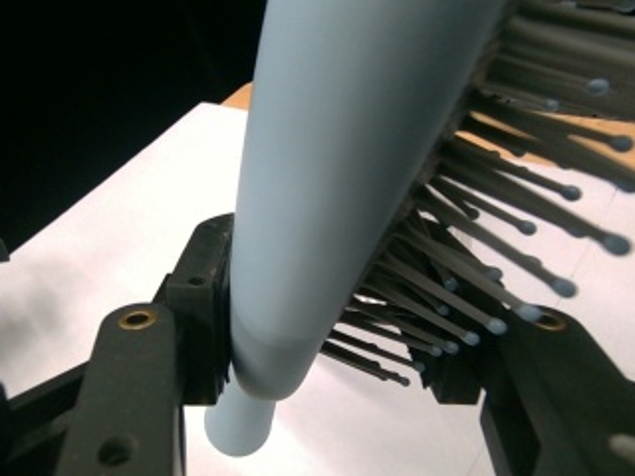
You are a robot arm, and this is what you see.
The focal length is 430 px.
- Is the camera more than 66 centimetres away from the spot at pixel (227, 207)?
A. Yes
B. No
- B
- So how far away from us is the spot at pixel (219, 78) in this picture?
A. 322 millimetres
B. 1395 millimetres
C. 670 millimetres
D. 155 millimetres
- B
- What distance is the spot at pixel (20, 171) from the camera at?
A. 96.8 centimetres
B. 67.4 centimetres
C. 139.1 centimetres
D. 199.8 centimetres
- A
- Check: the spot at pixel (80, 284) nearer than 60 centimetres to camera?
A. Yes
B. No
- A
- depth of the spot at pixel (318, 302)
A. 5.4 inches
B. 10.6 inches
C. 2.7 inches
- C
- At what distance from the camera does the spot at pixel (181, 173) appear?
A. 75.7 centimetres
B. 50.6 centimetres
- B
